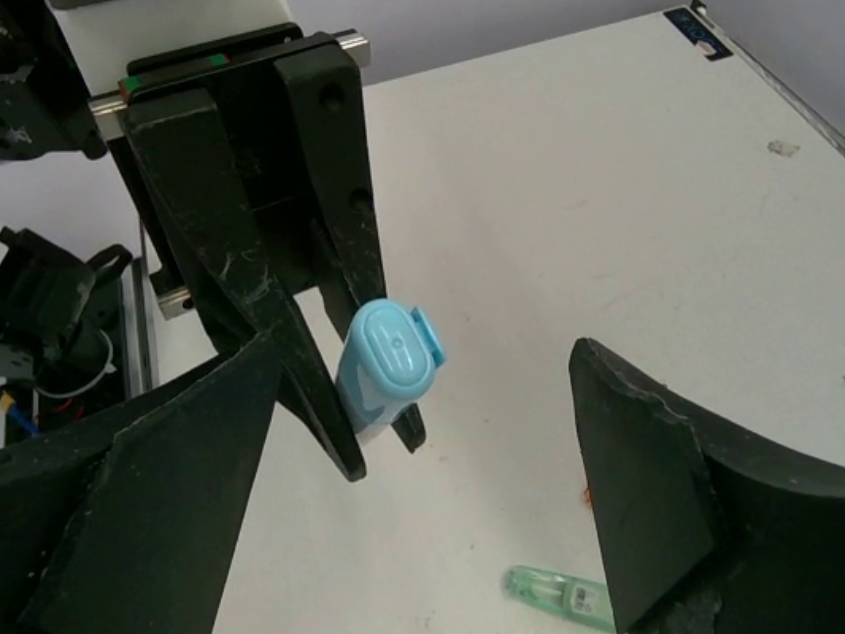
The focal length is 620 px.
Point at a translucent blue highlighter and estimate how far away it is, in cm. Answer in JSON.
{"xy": [391, 359], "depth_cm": 13.0}
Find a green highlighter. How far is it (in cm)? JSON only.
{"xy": [582, 601], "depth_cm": 40.7}
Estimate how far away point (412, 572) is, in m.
0.431
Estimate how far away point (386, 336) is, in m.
0.132
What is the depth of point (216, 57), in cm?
17.1
